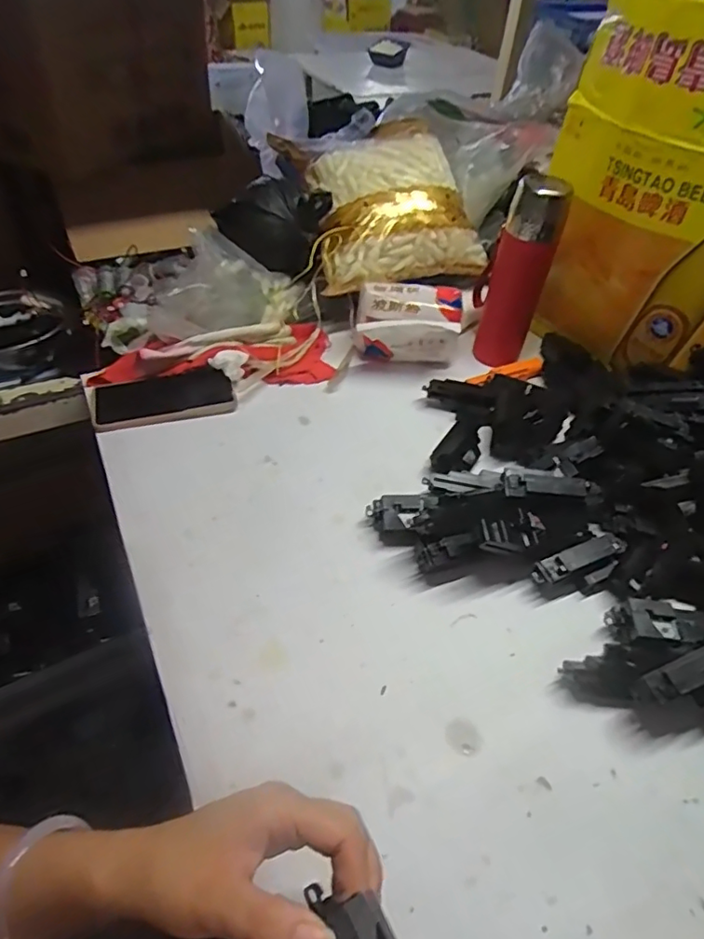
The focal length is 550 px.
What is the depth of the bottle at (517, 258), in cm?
72.5
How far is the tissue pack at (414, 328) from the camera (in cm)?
74.1
